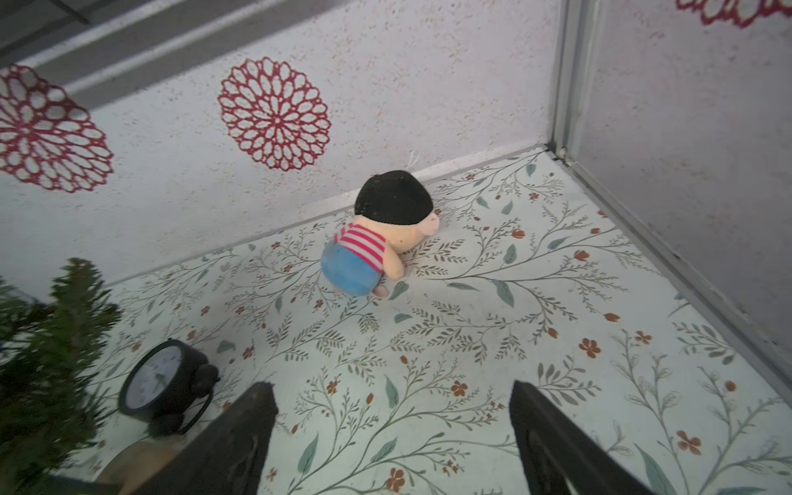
Q: In the camera image, the black clock is absent from which side of the striped plush doll: left or right?
(a) right
(b) left
A: (a) right
Q: After releasing the striped plush doll, which way in the camera image should the wrist move to get to the black clock, right or left?
(a) right
(b) left
A: (b) left
